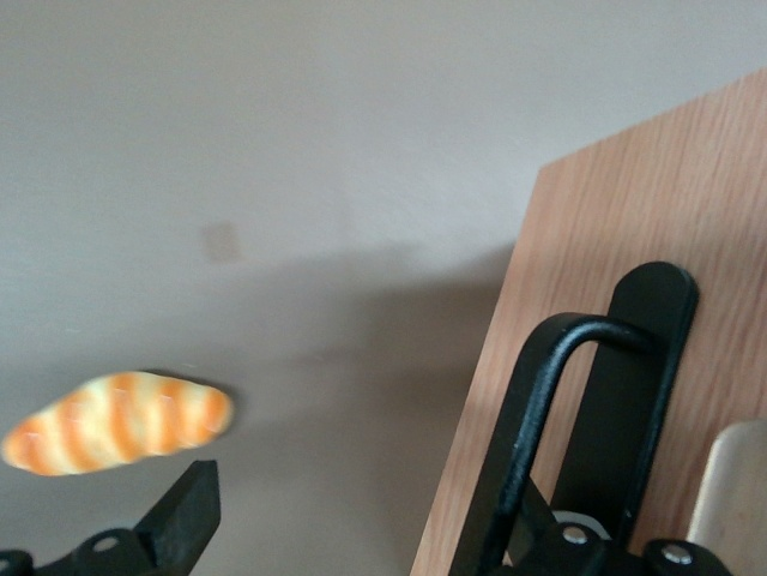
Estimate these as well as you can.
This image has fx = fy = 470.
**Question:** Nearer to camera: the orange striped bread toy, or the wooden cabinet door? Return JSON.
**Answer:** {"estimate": "wooden cabinet door"}

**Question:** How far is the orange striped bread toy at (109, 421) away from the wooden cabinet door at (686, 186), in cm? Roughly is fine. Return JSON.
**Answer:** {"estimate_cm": 34}

